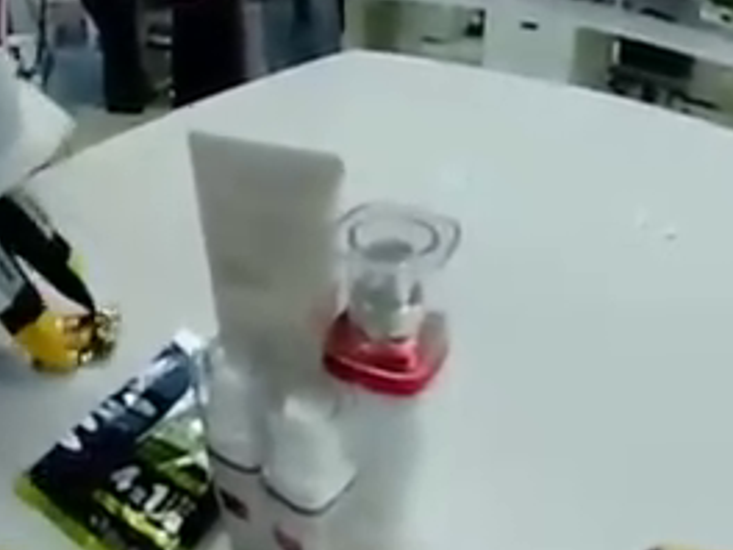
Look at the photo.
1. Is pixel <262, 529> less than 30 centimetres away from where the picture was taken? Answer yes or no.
yes
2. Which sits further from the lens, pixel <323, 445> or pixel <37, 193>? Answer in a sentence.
I'd go with pixel <37, 193>.
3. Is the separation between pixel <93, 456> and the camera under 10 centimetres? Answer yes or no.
no
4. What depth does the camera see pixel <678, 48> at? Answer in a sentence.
That's 198.0 centimetres.
